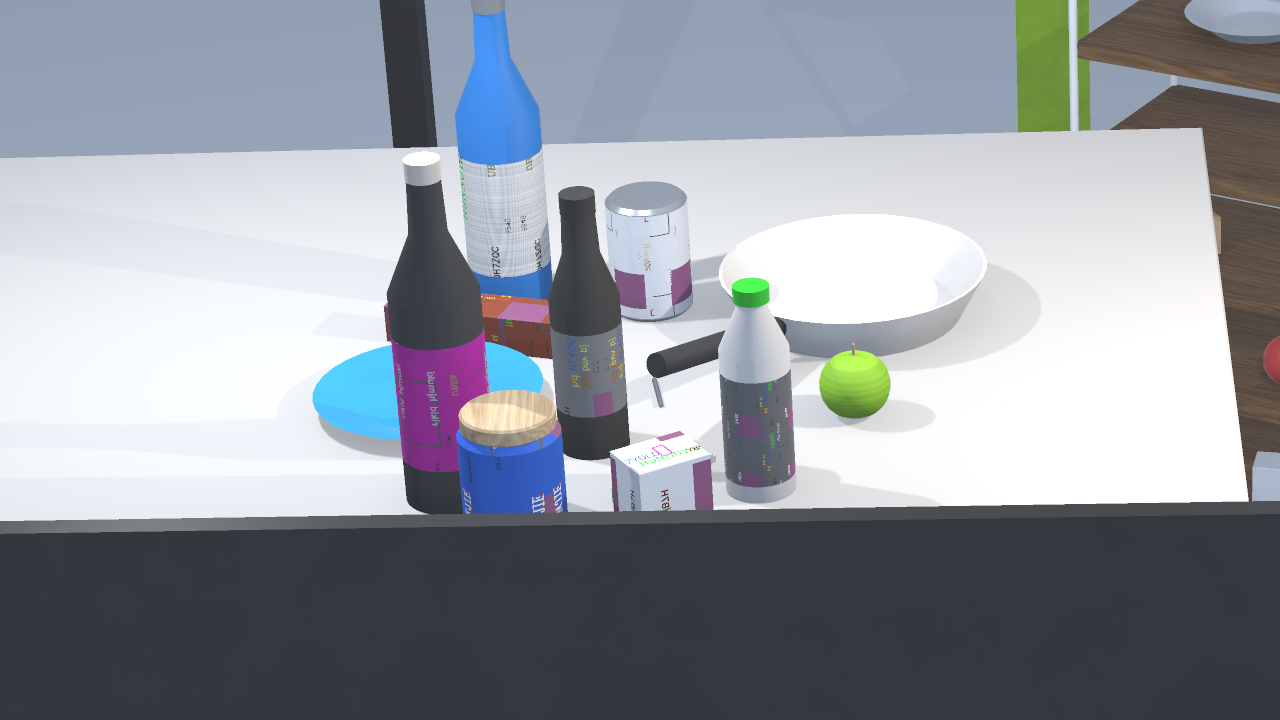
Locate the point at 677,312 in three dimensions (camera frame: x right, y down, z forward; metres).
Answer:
(0.034, -0.043, 3.532)

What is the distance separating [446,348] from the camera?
3150 millimetres

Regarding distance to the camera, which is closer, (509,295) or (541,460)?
(541,460)

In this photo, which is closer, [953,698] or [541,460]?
[953,698]

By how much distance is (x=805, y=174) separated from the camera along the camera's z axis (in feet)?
12.54

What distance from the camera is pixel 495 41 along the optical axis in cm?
347.1

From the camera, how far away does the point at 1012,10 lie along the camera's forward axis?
6414 mm

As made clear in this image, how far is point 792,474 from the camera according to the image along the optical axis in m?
3.21

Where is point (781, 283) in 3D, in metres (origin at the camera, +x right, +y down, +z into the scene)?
(0.129, -0.070, 3.581)

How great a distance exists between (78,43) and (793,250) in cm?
316.6

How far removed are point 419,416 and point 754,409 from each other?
0.27m

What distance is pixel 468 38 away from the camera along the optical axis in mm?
6450

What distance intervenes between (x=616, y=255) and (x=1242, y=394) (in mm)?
1432

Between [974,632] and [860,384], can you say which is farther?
[860,384]

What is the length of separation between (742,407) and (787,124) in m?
2.89

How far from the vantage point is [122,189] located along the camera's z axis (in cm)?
389.3

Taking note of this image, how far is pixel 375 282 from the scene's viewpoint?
364.9cm
